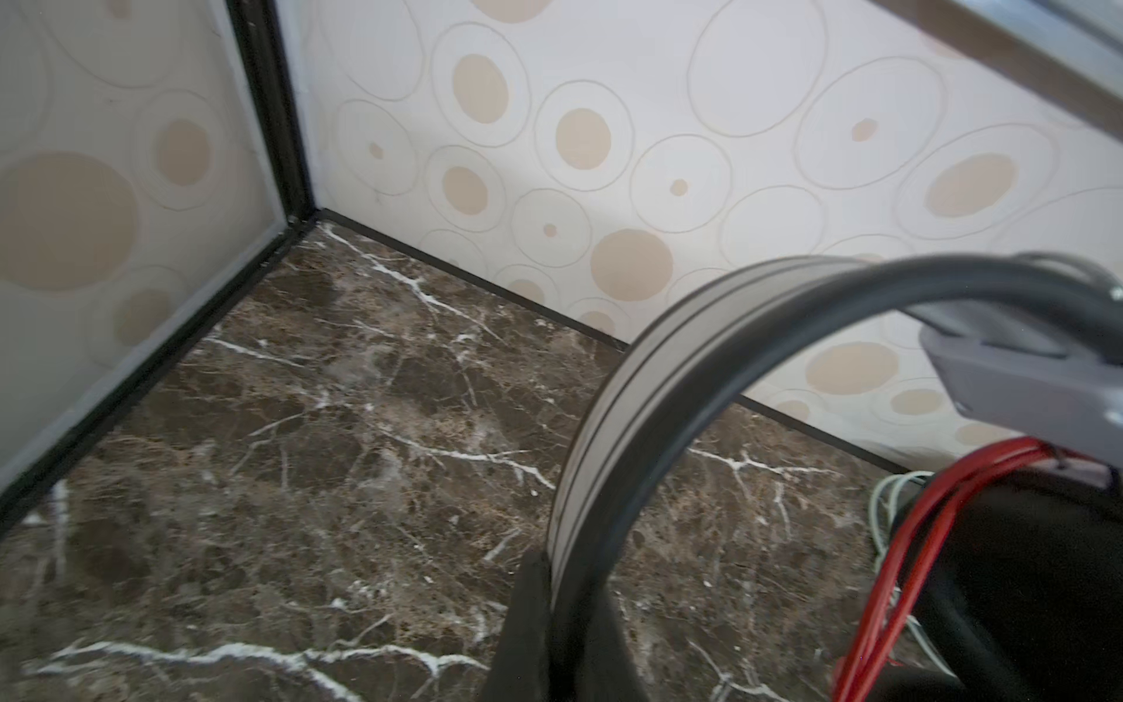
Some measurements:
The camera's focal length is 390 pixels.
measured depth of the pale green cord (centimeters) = 54.1
